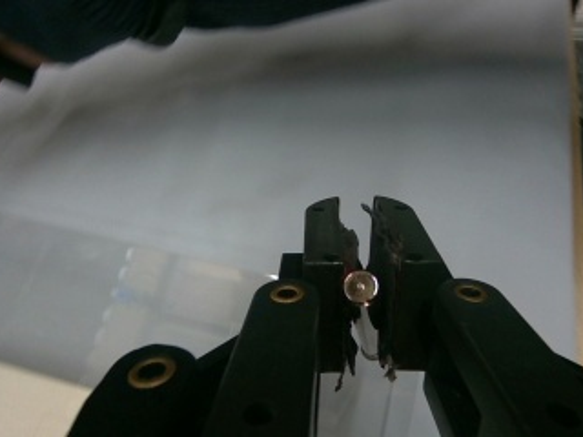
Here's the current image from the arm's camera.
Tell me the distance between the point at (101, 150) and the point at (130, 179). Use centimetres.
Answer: 3.6 cm
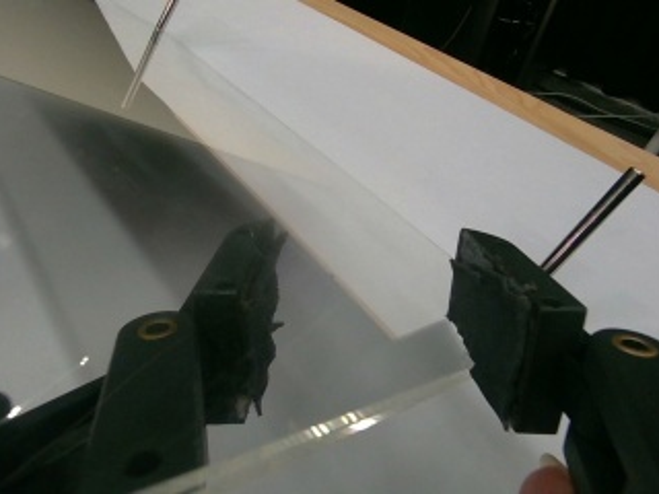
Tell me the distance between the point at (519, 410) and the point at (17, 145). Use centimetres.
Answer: 25.6 cm
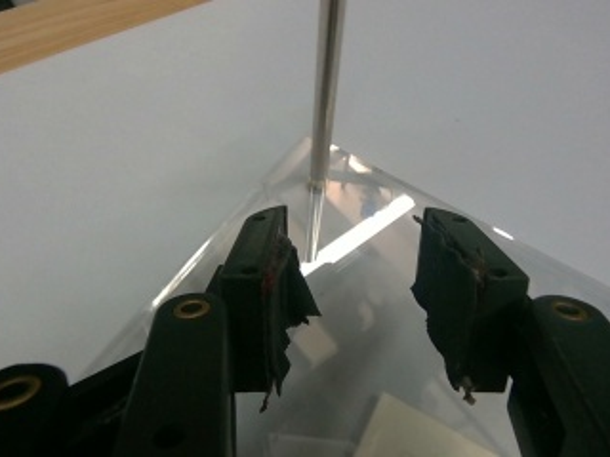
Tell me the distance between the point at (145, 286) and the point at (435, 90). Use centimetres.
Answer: 14.0 cm
